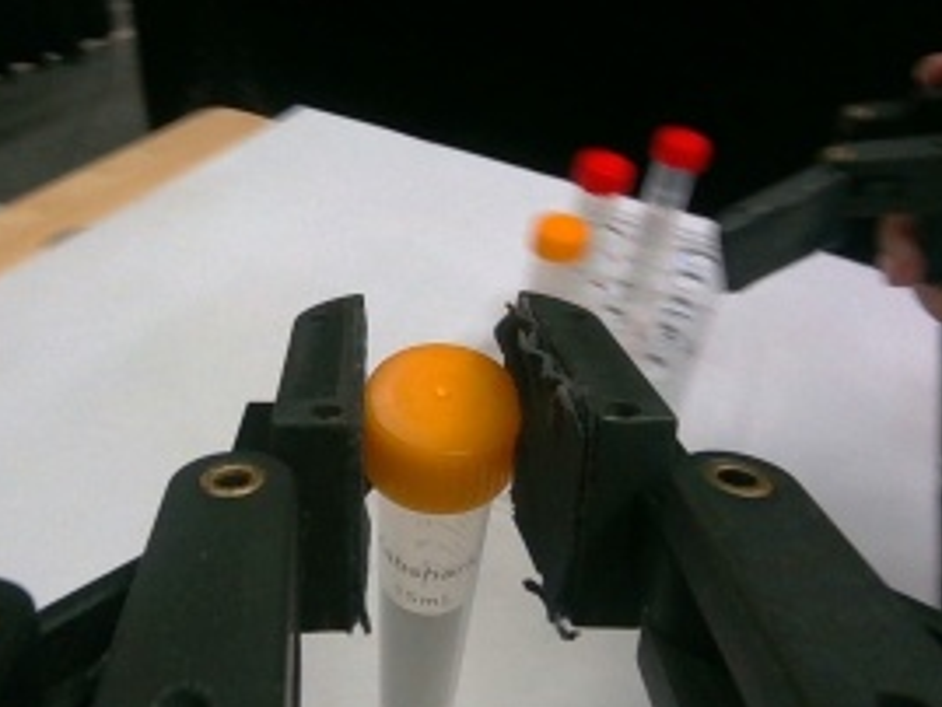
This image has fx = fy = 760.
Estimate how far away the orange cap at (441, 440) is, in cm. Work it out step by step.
Actual size ≈ 2.2 cm
Edges: (441, 344), (441, 512)
Size in the image = 512 - 344 = 168 px
Distance from the camera = focal length × actual size / size in the image = 760 × 2.2 / 168 = 10.0 cm
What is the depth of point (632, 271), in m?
0.362
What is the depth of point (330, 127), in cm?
64.1
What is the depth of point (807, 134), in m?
0.889
